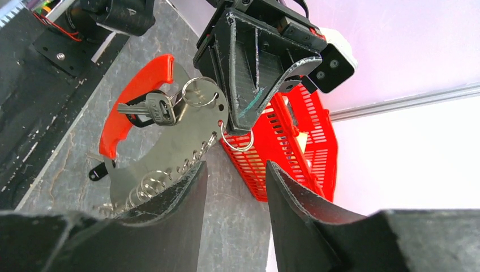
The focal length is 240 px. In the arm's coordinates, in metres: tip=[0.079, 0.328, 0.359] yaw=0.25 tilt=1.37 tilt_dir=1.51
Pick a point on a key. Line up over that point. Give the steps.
Key: pixel (155, 107)
Going straight down, the gripper lands at: (24, 195)
Offset right in the picture ≈ -0.027 m (as if seen from straight overhead; perspective puts the point's pixel right of the landing spot)
Offset up in the picture ≈ 0.040 m
Picture right, in the arm's axes = (cos(yaw), sin(yaw)) = (cos(0.25), sin(0.25)) = (0.969, 0.247)
Picture up, in the arm's axes = (-sin(yaw), cos(yaw)) = (-0.247, 0.969)
Move = offset right × picture right + offset up × picture up = -0.027 × (0.969, 0.247) + 0.040 × (-0.247, 0.969) = (-0.036, 0.032) m
Goal = tip + move = (0.079, 0.328) + (-0.036, 0.032) = (0.043, 0.360) m
Distance to move = √((-0.036)² + 0.032²) = 0.048 m
Lined up to begin with (within 0.02 m)? 0.048 ≥ 0.02, so no
